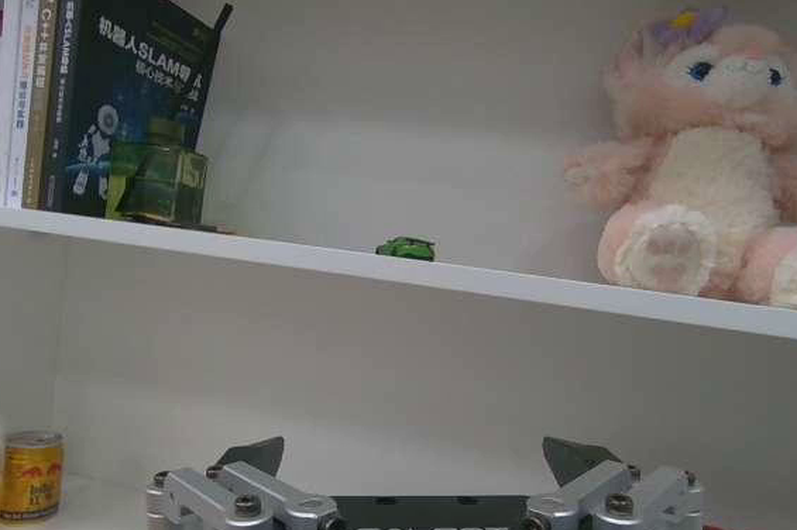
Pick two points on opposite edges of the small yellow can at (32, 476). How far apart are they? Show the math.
Physical size ≈ 9.9 cm
Edge pixels: (29, 521), (37, 431)
Size in pixels = sqrt((37 - 29)^2 + (521 - 431)^2) = 90 px
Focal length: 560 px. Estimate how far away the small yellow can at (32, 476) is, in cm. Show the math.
Depth = focal length * physical size / size in pixels = 560 * 9.9 / 90 = 61.6 cm
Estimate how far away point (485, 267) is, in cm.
63.0
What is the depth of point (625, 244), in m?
0.396
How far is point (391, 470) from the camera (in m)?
0.666
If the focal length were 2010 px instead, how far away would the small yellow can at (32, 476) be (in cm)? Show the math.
Depth = focal length * physical size / size in pixels = 2010 * 9.9 / 90 = 221.1 cm
